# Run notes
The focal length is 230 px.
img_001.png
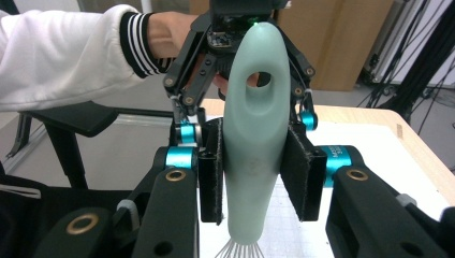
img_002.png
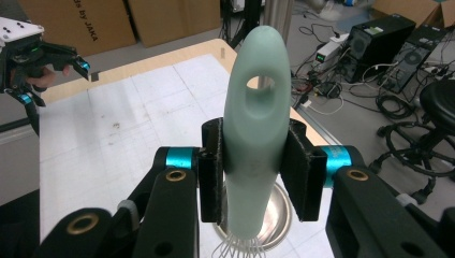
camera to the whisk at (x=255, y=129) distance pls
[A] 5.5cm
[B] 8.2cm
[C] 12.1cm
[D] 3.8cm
B
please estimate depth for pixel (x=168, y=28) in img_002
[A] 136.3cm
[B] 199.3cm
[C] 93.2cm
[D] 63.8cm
B
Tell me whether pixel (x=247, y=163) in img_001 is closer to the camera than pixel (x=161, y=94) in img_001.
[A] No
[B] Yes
B
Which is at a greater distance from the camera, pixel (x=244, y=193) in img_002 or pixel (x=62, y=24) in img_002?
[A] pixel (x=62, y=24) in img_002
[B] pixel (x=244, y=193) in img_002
A
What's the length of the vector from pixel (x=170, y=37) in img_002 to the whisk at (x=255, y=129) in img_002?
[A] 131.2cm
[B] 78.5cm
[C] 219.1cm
C
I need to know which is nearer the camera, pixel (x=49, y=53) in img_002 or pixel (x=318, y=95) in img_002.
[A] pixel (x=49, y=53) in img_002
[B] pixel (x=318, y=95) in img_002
A
